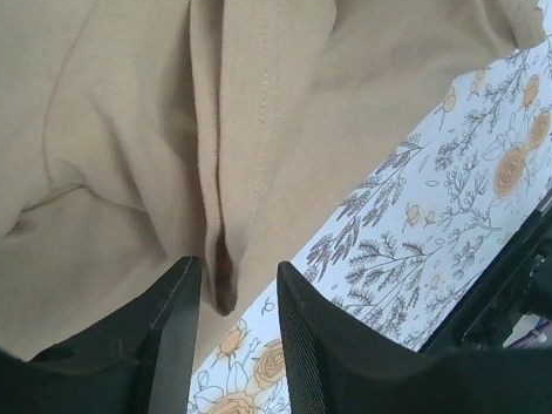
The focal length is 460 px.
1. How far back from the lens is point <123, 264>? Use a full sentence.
Looking through the camera, point <123, 264> is about 16.4 centimeters away.
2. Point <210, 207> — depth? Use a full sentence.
From where the picture was taken, point <210, 207> is about 14.3 centimeters away.
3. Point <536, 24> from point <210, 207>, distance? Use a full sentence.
The vector from point <536, 24> to point <210, 207> has a length of 20.1 centimeters.
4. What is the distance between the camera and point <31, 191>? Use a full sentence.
The image puts point <31, 191> at a depth of 12.7 centimeters.
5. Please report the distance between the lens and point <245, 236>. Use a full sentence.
The camera is separated from point <245, 236> by 15.0 centimeters.
